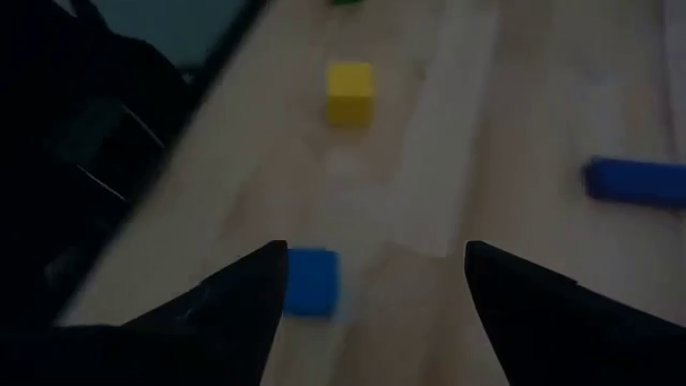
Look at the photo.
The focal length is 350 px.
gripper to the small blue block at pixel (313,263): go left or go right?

left

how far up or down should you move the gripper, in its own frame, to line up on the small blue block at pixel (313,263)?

down 37 mm

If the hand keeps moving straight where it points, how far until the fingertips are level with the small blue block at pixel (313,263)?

54 mm

